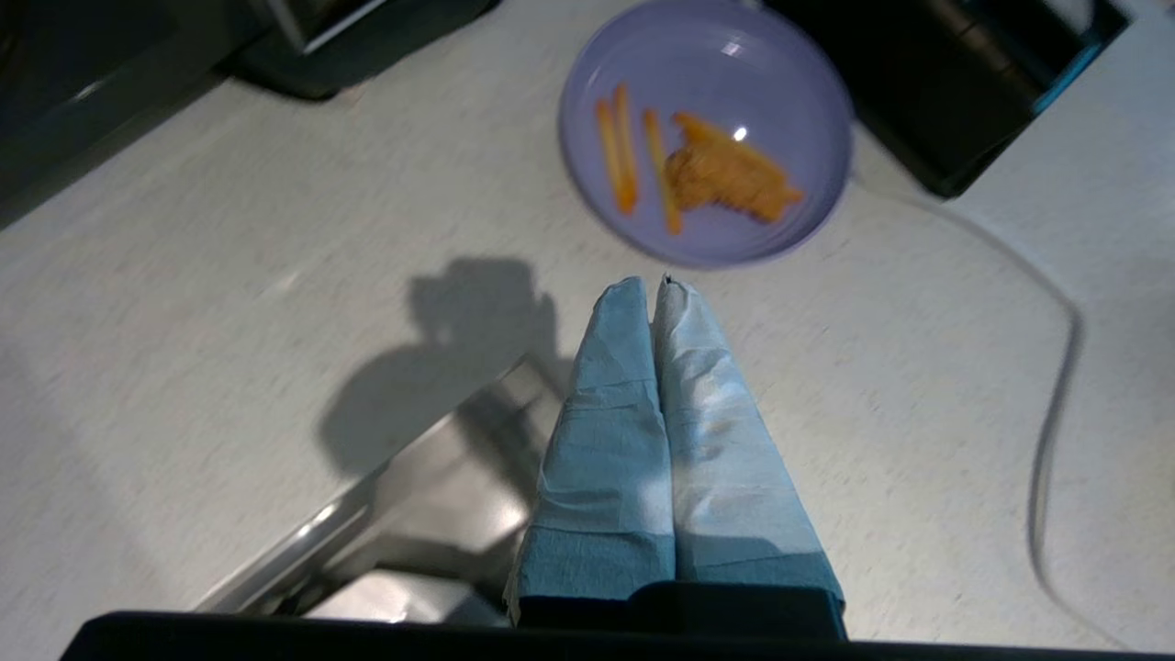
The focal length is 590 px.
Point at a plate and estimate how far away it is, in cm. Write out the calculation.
Location: (711, 58)
Opposite edges: (560, 134), (850, 134)
Size in pixels = 850 - 560 = 290 px
Actual size ≈ 19.5 cm
Depth = focal length · actual size / size in pixels = 590 · 19.5 / 290 = 39.7 cm
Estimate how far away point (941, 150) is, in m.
0.412
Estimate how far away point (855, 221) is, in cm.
42.1
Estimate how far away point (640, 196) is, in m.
0.380
